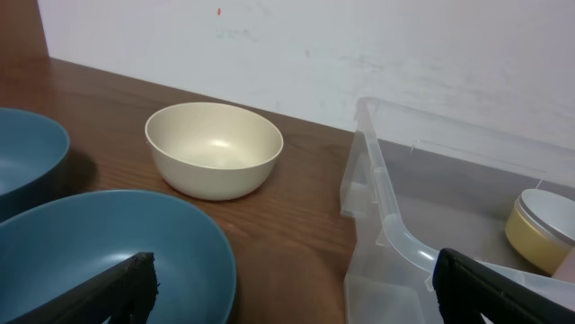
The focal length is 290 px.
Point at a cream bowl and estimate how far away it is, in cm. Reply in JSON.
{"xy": [216, 144], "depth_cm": 44.6}
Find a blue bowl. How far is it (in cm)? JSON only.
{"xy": [70, 238], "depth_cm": 23.5}
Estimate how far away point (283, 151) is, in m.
0.495
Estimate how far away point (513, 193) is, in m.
0.425
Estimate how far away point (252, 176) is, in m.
0.340
